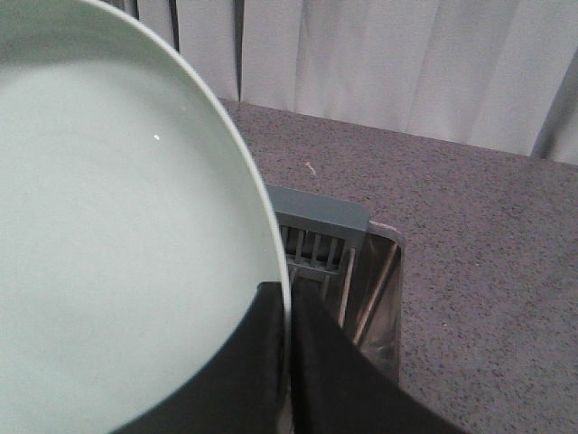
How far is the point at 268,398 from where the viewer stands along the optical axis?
6.6 cm

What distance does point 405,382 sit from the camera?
0.980ft

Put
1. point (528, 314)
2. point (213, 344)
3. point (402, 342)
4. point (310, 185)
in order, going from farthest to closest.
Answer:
point (310, 185), point (528, 314), point (402, 342), point (213, 344)

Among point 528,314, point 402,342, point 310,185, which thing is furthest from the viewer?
point 310,185

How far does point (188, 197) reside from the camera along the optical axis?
0.458 feet

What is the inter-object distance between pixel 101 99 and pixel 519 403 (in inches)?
12.03

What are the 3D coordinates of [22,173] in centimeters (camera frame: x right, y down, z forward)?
(-9.0, -1.0, 15.2)

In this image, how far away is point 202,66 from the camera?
0.556 m

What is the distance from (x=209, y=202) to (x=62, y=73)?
6.5cm

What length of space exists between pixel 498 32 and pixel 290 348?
1.518 ft

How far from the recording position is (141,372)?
146mm

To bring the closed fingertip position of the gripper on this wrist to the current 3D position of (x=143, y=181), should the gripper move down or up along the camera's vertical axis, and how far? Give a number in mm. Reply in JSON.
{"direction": "up", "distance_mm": 37}

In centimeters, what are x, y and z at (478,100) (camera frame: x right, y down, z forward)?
(21.7, -11.4, 50.8)

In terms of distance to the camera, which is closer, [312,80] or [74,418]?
[74,418]

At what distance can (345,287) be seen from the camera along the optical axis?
0.392m

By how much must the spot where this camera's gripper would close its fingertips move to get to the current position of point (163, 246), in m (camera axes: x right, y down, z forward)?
(-0.040, -0.016, 0.022)

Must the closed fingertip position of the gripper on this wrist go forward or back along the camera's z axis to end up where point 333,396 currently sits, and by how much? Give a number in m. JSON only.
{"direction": "back", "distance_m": 0.053}

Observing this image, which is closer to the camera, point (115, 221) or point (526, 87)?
point (115, 221)

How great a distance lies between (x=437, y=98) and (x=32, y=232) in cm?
47.1

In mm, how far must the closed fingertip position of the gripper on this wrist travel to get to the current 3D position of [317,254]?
338

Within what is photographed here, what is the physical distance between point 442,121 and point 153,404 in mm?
481

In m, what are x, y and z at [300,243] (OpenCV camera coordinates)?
(0.013, 0.041, 0.436)

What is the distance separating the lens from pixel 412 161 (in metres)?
0.497

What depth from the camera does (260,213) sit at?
0.123 meters

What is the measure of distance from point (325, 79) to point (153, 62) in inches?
16.79

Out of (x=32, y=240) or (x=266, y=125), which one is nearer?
(x=32, y=240)

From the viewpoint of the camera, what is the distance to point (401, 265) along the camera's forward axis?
0.383 m
